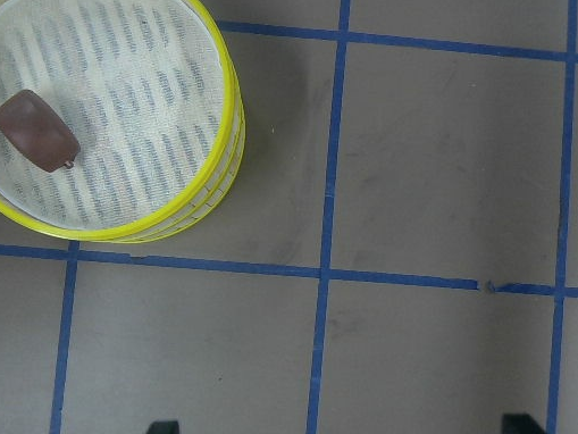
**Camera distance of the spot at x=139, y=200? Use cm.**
42.8cm

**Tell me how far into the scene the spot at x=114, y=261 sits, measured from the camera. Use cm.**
51.2cm

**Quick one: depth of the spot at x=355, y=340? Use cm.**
51.1cm

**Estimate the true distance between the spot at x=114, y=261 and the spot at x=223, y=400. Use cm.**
17.1cm

